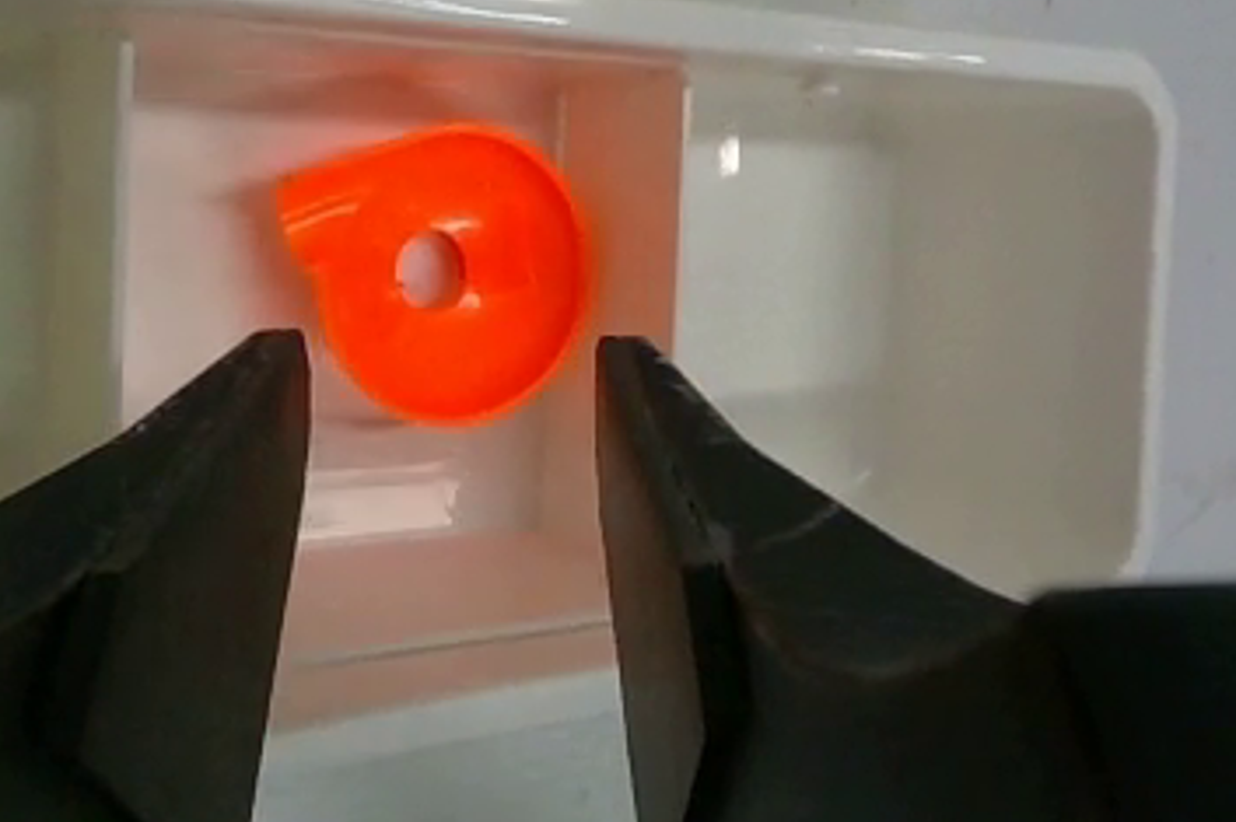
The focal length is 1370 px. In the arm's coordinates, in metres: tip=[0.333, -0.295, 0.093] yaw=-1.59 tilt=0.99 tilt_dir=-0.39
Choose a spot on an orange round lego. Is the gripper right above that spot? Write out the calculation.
Orange round lego: pixel (456, 355)
Going straight down, the gripper lands at: (247, 319)
Error right in the picture ≈ 0.029 m
Error up in the picture ≈ -0.006 m
Picture right, in the arm's axes = (cos(yaw), sin(yaw)) = (cos(-1.59), sin(-1.59)) = (-0.019, -1.000)
Picture up, in the arm's axes = (-sin(yaw), cos(yaw)) = (1.000, -0.019)
Move = error right × picture right + error up × picture up = 0.029 × (-0.019, -1.000) + (-0.006) × (1.000, -0.019) = (-0.007, -0.029) m
Target = tip + move = (0.333, -0.295) + (-0.007, -0.029) = (0.326, -0.324) m
Length of the move = √((-0.007)² + (-0.029)²) = 0.030 m
Lined up (within 0.02 m)? 0.030 ≥ 0.02, so no
